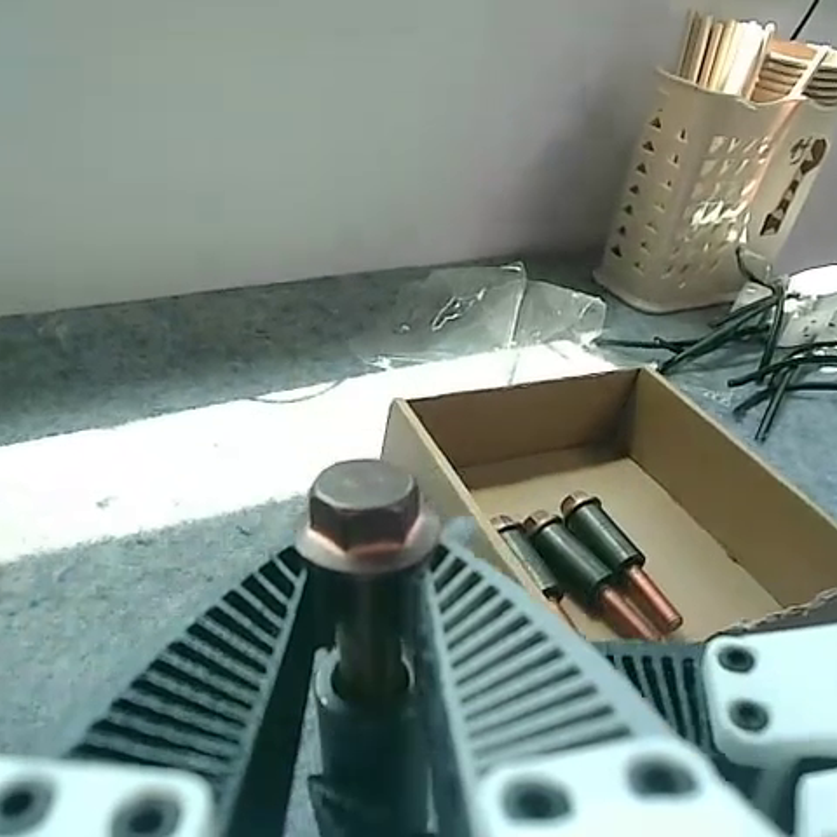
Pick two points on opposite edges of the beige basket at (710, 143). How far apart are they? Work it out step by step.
Physical size ≈ 15.3 cm
Edges: (679, 309), (746, 101)
Size in pixels = √((746 - 679)² + (309 - 101)²) = 219 px
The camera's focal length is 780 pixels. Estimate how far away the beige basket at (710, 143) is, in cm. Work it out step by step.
Depth = focal length × physical size / size in pixels = 780 × 15.3 / 219 = 54.5 cm
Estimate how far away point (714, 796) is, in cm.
7.0
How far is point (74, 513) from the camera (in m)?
0.342
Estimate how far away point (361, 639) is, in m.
0.116
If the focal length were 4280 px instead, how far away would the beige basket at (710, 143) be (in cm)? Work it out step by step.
Depth = focal length × physical size / size in pixels = 4280 × 15.3 / 219 = 299.0 cm
